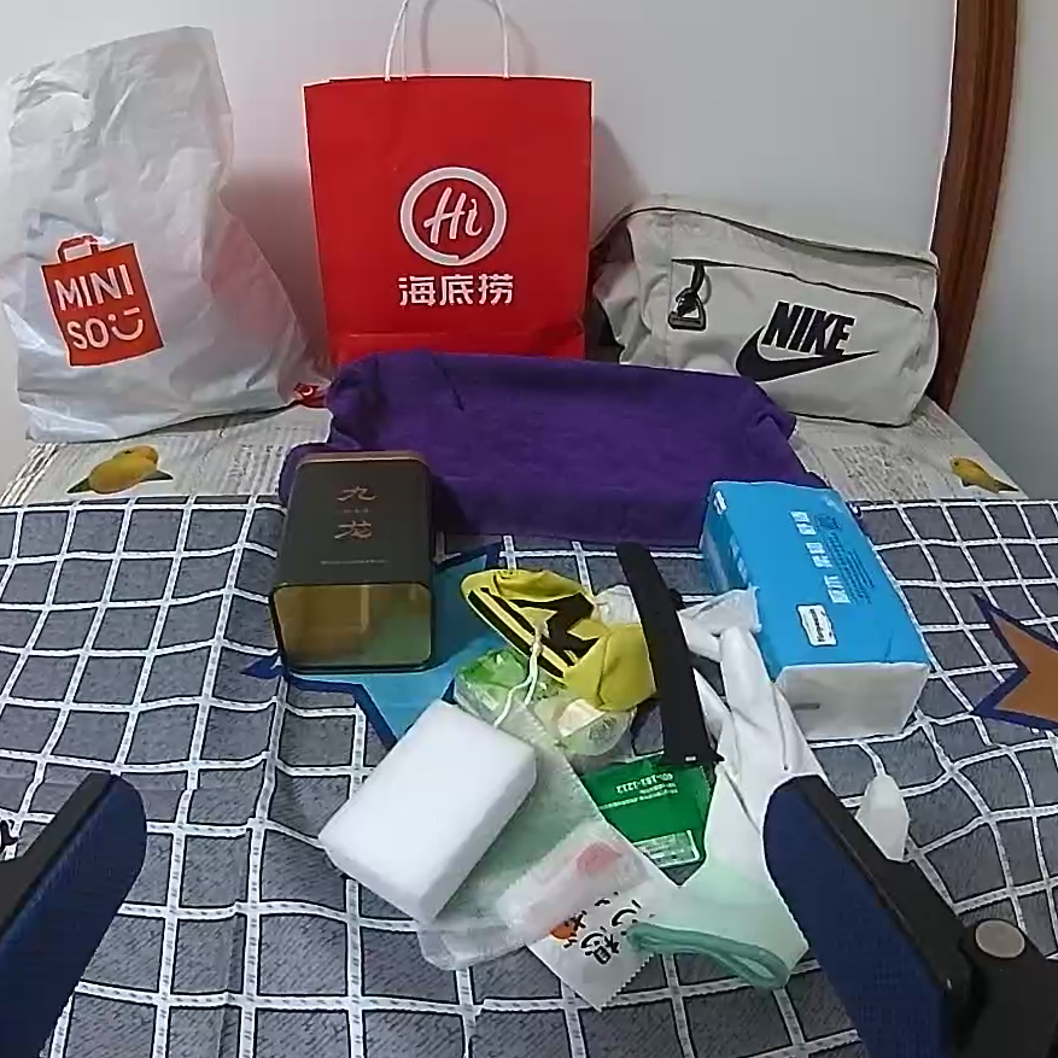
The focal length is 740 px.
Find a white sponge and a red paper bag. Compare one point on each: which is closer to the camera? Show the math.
White sponge: at (452, 778), depth ≈ 28.3 cm
Red paper bag: at (452, 185), depth ≈ 53.6 cm
Comparison: 28.3 < 53.6
Closer to the camera: white sponge
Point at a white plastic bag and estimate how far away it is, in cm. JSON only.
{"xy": [144, 305], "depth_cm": 49.1}
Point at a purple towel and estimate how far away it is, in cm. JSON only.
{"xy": [532, 446], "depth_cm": 55.6}
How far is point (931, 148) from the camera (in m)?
0.635
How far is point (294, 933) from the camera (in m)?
0.260
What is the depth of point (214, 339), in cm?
53.4
